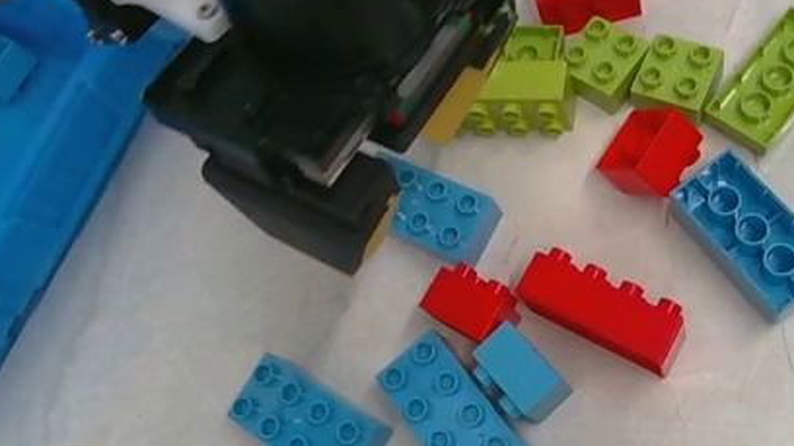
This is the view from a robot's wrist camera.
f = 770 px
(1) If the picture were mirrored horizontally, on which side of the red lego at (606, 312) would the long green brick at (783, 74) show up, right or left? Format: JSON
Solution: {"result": "left"}
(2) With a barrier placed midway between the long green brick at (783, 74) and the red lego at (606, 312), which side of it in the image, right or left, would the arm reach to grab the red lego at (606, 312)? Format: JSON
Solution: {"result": "left"}
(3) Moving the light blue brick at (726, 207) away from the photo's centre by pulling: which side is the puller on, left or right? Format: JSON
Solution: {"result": "right"}
